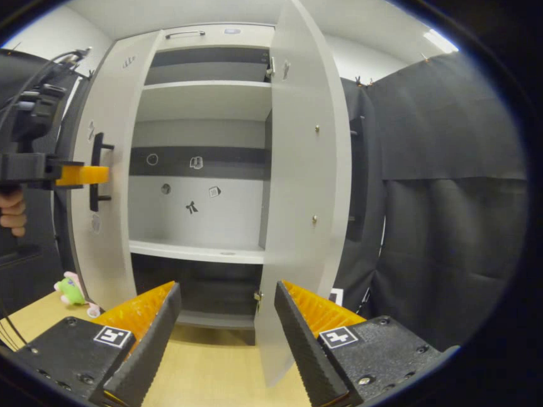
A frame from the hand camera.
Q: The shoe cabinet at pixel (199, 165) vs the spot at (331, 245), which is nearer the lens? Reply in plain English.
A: The spot at (331, 245).
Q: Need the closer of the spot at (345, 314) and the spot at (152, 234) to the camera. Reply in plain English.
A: That's the spot at (345, 314).
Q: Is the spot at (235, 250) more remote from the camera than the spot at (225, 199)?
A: Nope.
